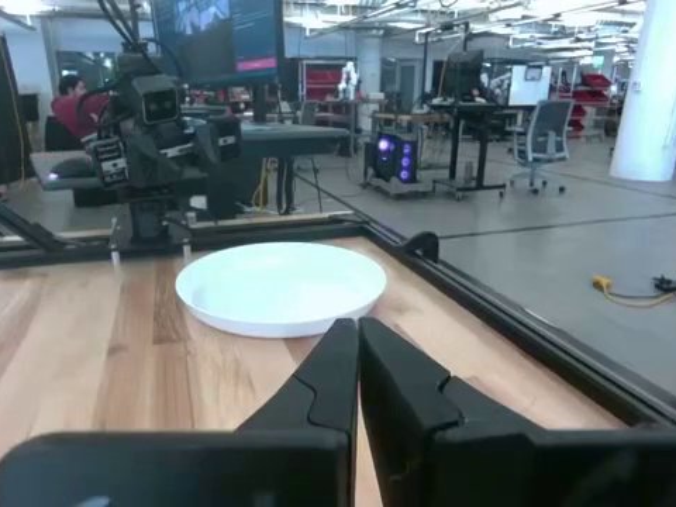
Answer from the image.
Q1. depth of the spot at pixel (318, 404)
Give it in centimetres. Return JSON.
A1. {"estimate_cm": 6.5}

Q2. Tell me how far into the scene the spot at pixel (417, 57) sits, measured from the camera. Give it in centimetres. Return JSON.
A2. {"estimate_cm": 508.2}

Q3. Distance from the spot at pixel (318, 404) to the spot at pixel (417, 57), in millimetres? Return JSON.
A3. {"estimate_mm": 5537}

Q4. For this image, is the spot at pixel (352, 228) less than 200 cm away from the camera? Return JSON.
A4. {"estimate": true}

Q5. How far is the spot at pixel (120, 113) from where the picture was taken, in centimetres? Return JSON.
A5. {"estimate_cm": 58.9}

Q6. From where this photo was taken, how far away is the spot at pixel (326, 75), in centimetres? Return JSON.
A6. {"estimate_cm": 485.0}

